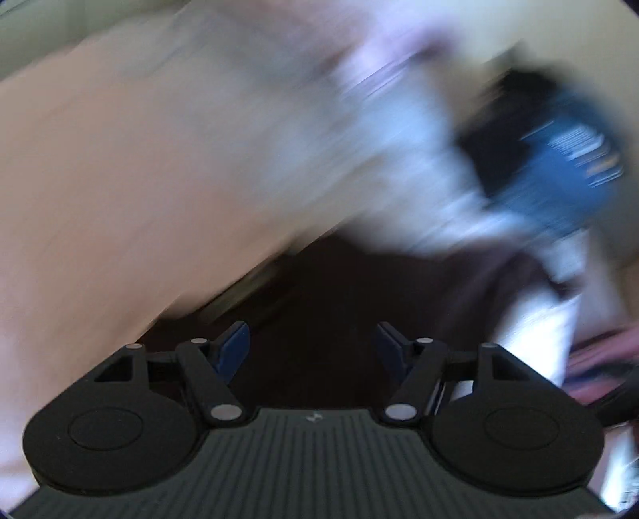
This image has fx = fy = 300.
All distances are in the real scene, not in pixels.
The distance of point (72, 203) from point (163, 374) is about 35.3 cm.
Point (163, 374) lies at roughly 8.8 cm from the camera.
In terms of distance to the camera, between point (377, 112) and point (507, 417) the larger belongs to point (377, 112).
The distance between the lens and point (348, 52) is 59.6 cm.
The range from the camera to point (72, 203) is 29.5 cm.
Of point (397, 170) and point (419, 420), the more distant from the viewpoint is point (397, 170).
